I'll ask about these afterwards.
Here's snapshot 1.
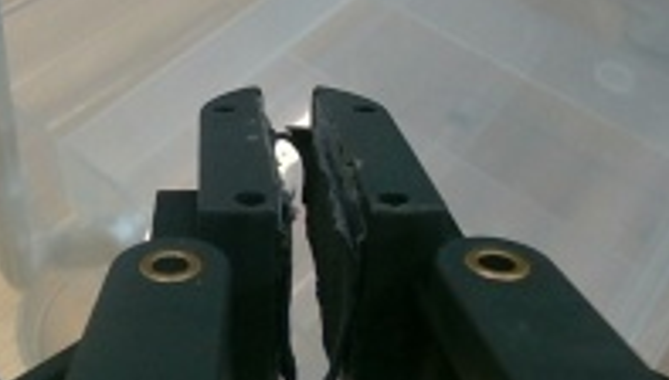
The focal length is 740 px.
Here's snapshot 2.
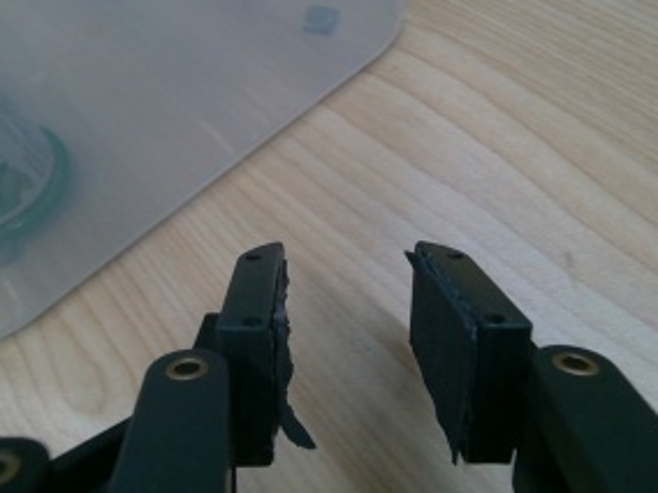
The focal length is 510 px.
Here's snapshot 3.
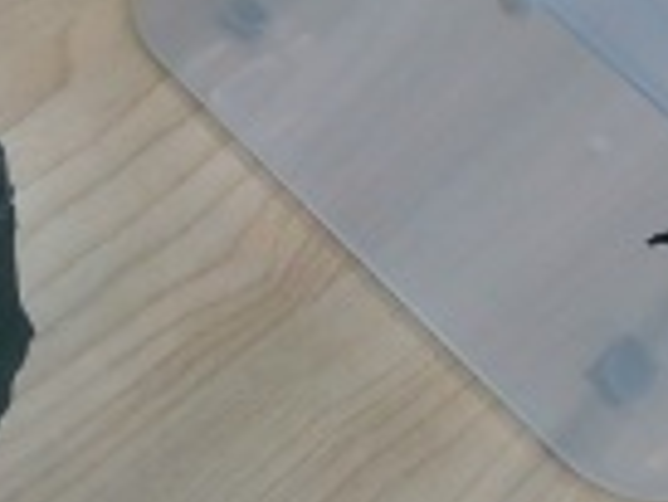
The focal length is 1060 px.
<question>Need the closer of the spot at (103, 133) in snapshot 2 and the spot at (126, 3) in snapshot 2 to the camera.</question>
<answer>the spot at (103, 133) in snapshot 2</answer>
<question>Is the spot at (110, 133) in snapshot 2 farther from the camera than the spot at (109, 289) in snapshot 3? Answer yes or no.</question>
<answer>no</answer>
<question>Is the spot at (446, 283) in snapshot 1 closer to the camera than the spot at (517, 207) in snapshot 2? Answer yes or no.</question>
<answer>yes</answer>
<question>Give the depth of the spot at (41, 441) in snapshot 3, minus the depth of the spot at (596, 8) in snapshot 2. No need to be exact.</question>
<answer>30 mm</answer>
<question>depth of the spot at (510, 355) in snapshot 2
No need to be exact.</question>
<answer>69 mm</answer>
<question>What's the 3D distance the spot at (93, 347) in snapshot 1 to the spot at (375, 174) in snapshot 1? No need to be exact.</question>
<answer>42 mm</answer>
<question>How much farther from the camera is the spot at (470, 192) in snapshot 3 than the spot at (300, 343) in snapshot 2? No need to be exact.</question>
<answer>76 mm</answer>
